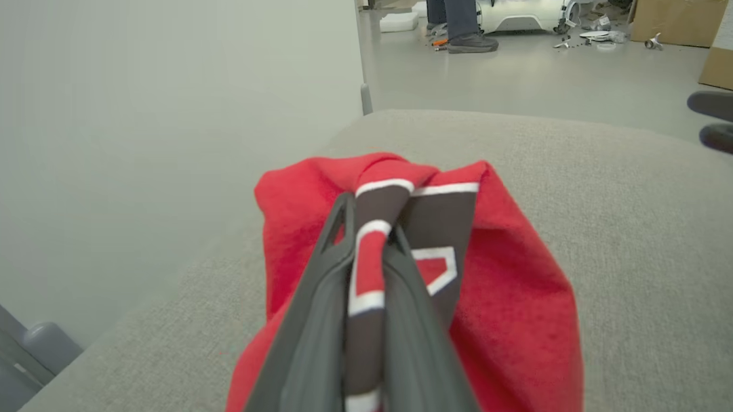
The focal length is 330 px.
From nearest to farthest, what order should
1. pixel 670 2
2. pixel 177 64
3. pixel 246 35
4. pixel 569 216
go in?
pixel 569 216
pixel 177 64
pixel 246 35
pixel 670 2

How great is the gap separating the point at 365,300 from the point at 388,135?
18.36 inches

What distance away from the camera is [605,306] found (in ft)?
0.787

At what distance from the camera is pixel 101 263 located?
1.574 feet

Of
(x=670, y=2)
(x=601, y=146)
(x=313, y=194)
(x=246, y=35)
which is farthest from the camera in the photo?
(x=670, y=2)

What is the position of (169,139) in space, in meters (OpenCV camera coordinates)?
(-0.329, -0.111, 0.528)

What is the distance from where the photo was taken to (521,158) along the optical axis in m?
0.420

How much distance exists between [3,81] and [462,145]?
0.569 metres

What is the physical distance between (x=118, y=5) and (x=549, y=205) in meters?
0.600

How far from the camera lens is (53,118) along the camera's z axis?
384 millimetres

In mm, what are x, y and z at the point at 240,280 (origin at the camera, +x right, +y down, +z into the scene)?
(-110, 65, 288)

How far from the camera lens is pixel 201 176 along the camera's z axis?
1.963ft

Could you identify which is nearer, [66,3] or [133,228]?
[66,3]

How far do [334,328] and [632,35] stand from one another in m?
3.112

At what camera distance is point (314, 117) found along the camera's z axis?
0.855 meters

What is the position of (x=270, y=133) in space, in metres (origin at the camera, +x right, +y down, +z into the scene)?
(-0.216, -0.165, 0.726)

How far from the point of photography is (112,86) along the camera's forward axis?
1.426ft

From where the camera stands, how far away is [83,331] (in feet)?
1.563

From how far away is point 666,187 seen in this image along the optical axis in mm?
355

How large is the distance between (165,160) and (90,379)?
0.392 metres

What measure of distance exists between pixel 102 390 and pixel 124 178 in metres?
0.365

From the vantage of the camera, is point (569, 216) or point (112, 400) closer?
point (112, 400)

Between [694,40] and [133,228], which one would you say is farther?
[694,40]
